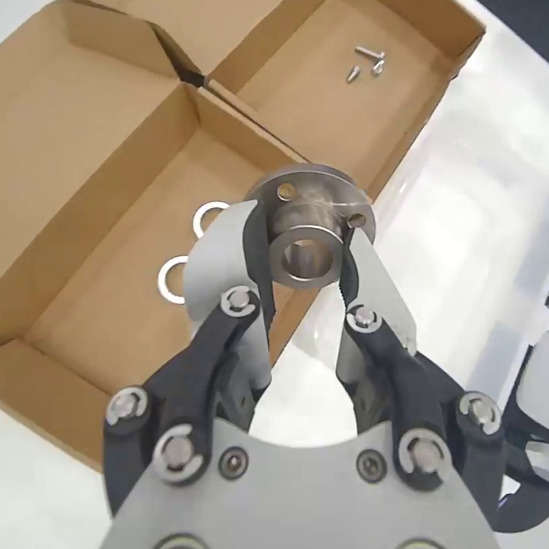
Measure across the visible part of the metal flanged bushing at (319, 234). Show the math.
True size ≈ 4.8 cm
Endpoints: (297, 165), (334, 281)
Size in the image = √((334 − 297)² + (281 − 165)²) = 122 px
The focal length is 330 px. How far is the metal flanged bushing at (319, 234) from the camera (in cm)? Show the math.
Distance from the camera = focal length × true size / size in the image = 330 × 4.8 / 122 = 13.0 cm
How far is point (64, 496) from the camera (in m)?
0.287
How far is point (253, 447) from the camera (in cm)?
6.1
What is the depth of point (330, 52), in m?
0.438
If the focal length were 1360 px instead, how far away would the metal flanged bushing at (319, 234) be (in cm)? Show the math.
Distance from the camera = focal length × true size / size in the image = 1360 × 4.8 / 122 = 53.5 cm
